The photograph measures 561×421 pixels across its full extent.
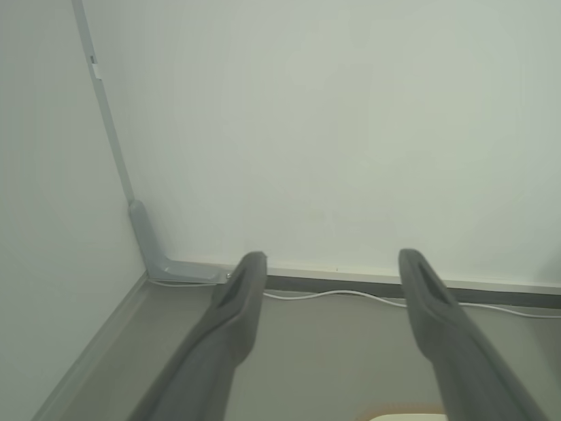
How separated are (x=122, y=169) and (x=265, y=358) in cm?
47.6

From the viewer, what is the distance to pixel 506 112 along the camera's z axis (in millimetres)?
538

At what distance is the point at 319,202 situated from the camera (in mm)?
706

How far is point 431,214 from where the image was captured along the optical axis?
66.6 centimetres

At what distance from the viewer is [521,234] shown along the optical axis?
0.644 m

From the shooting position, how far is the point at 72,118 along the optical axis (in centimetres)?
59.1

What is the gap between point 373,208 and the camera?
2.251 ft

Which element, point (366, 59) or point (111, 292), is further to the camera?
point (111, 292)

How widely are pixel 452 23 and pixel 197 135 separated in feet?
1.602

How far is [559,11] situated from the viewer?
1.486 ft

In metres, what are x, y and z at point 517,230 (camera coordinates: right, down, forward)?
(0.512, 0.040, 0.642)

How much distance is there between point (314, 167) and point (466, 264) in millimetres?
423

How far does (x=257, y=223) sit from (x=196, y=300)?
9.71 inches

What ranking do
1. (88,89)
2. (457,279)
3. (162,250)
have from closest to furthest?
(88,89)
(457,279)
(162,250)

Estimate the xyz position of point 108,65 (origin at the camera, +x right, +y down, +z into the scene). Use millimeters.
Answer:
(-295, -252, 643)

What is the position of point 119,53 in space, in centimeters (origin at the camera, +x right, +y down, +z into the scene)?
(-27.2, -26.9, 63.1)

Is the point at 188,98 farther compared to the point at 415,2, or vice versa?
the point at 188,98

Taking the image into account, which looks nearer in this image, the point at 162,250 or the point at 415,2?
the point at 415,2

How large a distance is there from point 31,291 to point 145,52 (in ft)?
1.379

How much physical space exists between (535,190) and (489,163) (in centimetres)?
12.0

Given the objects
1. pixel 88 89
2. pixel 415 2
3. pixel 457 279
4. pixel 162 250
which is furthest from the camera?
pixel 162 250

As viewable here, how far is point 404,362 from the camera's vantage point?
62.1 centimetres

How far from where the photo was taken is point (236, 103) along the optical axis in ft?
2.089
